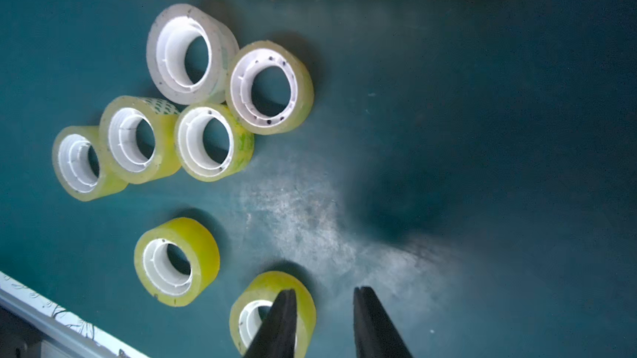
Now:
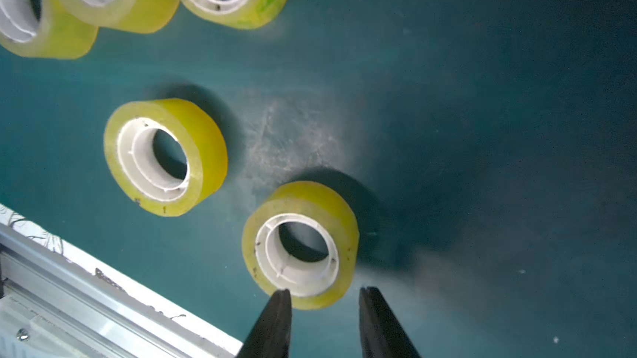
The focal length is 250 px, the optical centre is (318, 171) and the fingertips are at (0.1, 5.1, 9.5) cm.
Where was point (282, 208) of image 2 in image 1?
[254, 297]
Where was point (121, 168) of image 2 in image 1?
[145, 273]
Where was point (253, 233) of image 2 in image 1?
[237, 316]
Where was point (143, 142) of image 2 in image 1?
[161, 251]
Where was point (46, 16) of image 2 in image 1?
[101, 176]
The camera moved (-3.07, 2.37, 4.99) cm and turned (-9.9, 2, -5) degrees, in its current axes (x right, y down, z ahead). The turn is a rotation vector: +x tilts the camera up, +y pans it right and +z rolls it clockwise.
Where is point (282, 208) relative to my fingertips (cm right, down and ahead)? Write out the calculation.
Same point in image 1: (254, 297)
Lens distortion: small
With the camera's turn undone = (254, 297) rotated by (9.9, -2, 5) degrees = (241, 242)
Disparity in x = 241 - 282 = -41 px
Pixels from centre = 241 - 318 = -77 px
Depth = (focal length * move right - pixels from centre * move ahead) / disparity = (250 * (-3.07) - (-77) * 4.99) / (-41) = (-767.5 - (-384.23)) / (-41) = -383.27 / (-41) = 9.3 cm
Right of the camera = (x - centre x) * depth / focal length = (282 - 318) * 9.3 / 250 = -1.3 cm
Down from the camera = (y - centre y) * depth / focal length = (208 - 171) * 9.3 / 250 = 1.4 cm
Offset = (right, down, depth) - fingertips = (-1.3, 1.4, 9.3) - (0.1, 5.1, 9.5) = (-1.4, -3.7, -0.2) cm
Between the fingers? no
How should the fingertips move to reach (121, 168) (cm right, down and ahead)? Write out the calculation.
Same point in image 1: (145, 273)
Lens distortion: small, but non-square pixels can throw off triangulation
Estimated depth ≈ 11.0 cm
Right of the camera = (x - centre x) * depth / focal length = (121 - 318) * 11.0 / 250 = -8.7 cm
Down from the camera = (y - centre y) * depth / focal length = (168 - 171) * 11.0 / 250 = -0.1 cm
Offset = (right, down, depth) - fingertips = (-8.7, -0.1, 11.0) - (0.1, 5.1, 9.5) = (-8.8, -5.2, 1.5) cm
Between the fingers? no
